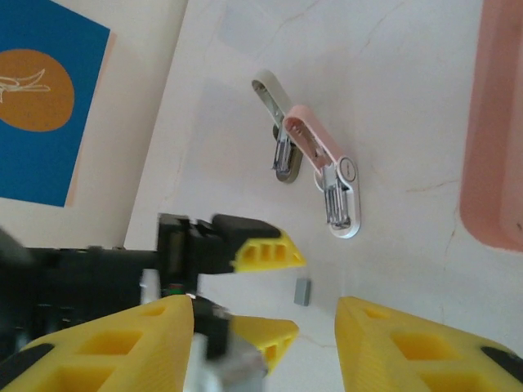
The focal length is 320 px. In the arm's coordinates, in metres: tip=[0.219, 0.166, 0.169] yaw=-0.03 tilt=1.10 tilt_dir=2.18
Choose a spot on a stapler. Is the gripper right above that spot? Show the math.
Stapler: at (318, 162)
Going straight down, the gripper lands at: (466, 309)
Offset right in the image ≈ -0.081 m
Offset up in the image ≈ 0.116 m
Image right, in the arm's axes = (cos(yaw), sin(yaw)) = (cos(-0.03), sin(-0.03)) = (1.000, -0.030)
Image up, in the arm's axes = (-sin(yaw), cos(yaw)) = (0.030, 1.000)
Move = offset right × image right + offset up × image up = -0.081 × (1.000, -0.030) + 0.116 × (0.030, 1.000) = (-0.078, 0.118) m
Target = tip + move = (0.219, 0.166) + (-0.078, 0.118) = (0.141, 0.284) m
Length of the move = √((-0.078)² + 0.118²) = 0.141 m
Lined up (within 0.02 m)? 0.141 ≥ 0.02, so no
